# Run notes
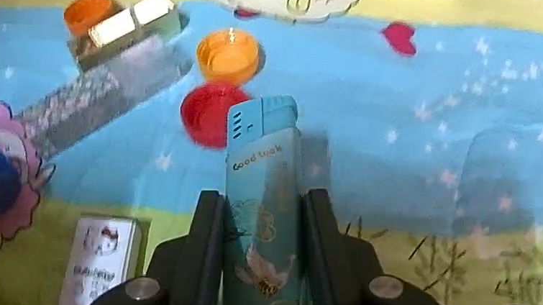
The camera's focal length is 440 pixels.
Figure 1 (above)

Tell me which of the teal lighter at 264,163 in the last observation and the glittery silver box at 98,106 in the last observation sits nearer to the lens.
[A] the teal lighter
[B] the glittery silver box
A
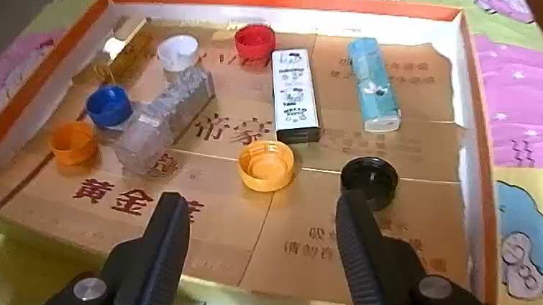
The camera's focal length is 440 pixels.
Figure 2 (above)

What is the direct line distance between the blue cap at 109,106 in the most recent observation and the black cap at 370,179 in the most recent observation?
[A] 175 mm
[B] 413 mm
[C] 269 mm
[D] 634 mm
A
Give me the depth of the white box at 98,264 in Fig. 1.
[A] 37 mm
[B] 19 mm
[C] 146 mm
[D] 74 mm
C
